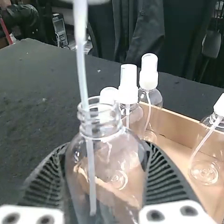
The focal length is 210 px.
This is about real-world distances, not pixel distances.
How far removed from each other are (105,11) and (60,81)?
0.852 feet

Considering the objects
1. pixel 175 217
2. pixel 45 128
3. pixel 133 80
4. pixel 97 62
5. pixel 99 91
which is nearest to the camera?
pixel 175 217

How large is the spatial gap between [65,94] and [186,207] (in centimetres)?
36.4

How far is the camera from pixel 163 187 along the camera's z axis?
0.089 meters

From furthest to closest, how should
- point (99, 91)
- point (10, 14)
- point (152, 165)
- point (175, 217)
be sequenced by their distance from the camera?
1. point (10, 14)
2. point (99, 91)
3. point (152, 165)
4. point (175, 217)

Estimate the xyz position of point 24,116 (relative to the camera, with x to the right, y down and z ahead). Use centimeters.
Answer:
(-15.3, 0.7, 37.5)

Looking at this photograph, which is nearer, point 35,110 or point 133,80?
point 133,80

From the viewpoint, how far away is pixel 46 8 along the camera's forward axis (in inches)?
51.63

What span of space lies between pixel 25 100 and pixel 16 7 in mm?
1073

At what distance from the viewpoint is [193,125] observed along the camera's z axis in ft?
0.954

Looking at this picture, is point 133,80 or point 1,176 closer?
point 133,80

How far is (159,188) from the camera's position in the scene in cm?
8.8

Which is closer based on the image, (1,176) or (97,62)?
(1,176)

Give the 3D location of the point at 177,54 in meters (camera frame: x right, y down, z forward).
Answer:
(0.178, -0.157, 0.574)

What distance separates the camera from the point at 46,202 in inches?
3.32

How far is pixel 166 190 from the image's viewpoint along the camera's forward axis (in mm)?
87

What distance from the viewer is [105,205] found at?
107 mm

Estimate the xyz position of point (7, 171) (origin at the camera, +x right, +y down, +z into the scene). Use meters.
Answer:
(-0.142, 0.082, 0.294)

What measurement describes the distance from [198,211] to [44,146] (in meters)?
0.280

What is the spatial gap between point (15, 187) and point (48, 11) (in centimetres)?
129.7

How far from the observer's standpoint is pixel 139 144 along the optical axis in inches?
4.31

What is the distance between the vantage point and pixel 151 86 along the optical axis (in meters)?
0.246

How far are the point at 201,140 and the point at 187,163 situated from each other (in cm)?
7.1
